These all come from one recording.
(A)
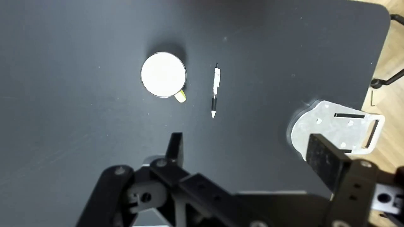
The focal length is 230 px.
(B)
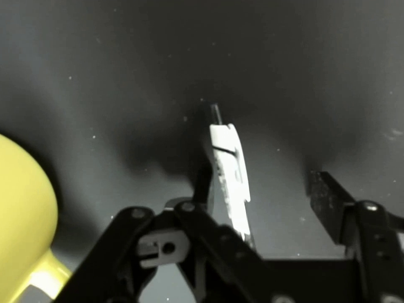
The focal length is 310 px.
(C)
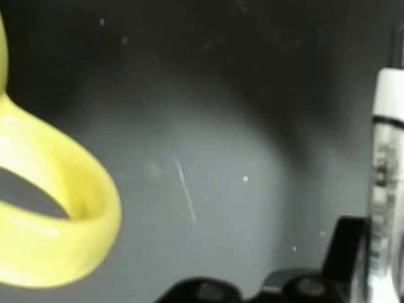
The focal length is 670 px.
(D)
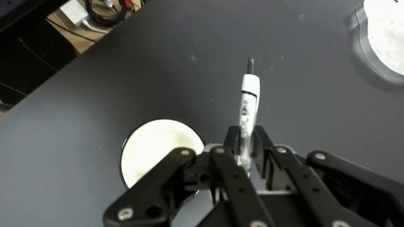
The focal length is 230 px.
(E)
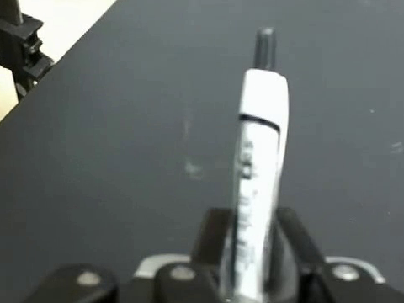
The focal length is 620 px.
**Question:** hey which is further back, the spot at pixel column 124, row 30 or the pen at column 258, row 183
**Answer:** the spot at pixel column 124, row 30

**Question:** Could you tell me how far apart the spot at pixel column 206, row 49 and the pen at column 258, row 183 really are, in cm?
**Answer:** 28.4cm

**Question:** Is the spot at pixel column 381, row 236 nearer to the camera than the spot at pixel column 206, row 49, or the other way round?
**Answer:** the spot at pixel column 381, row 236

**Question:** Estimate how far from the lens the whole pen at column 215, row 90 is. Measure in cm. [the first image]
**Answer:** 59.8cm

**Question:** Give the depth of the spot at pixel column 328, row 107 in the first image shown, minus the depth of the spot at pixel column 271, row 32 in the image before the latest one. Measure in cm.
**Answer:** 24.2cm

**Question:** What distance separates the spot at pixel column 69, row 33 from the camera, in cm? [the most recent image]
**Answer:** 142.6cm

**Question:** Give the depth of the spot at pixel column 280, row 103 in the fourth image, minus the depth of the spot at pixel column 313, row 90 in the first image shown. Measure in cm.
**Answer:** -26.6cm

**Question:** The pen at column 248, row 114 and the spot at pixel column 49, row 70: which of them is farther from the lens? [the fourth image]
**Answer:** the spot at pixel column 49, row 70

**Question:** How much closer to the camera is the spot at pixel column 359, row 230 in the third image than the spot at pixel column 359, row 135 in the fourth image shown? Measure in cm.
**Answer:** 22.0cm

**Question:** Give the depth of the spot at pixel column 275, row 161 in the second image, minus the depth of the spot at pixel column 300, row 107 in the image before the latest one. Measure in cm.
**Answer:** -20.7cm

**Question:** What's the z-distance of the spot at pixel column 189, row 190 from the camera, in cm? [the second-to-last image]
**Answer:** 12.3cm

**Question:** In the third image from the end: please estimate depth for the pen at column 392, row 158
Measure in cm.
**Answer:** 15.4cm

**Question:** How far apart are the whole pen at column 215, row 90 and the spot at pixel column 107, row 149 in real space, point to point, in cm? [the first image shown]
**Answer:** 32.8cm

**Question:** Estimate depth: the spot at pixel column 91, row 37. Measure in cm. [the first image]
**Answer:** 52.1cm

